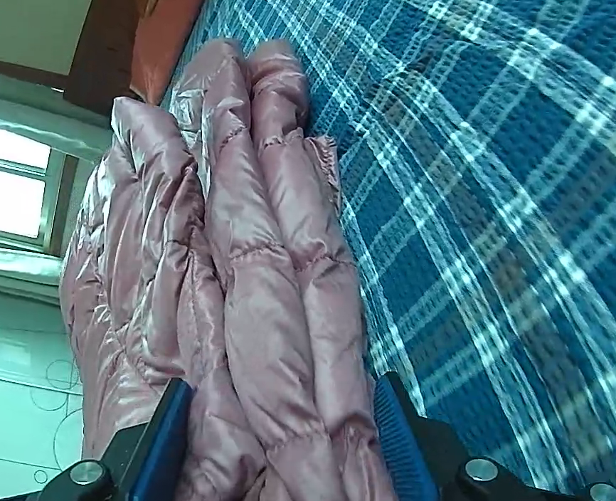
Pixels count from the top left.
[request] What's the as-the-crow-flies distance from pixel (577, 203) to pixel (405, 262)? (in millimetres) Format: JSON
[reply] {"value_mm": 91}
[request] Which has the lower depth value, pixel (596, 173) or pixel (30, 273)? Format: JSON
[reply] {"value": "pixel (596, 173)"}
[request] For this image, determine the depth of pixel (69, 175). (in millimetres) Format: JSON
[reply] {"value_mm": 1979}
[request] From the camera's viewpoint, is pixel (405, 262) closer in than pixel (53, 443)? Format: JSON
[reply] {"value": true}
[request] What's the distance from my viewpoint to pixel (421, 7)? (in millimetres) Format: JSON
[reply] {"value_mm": 221}
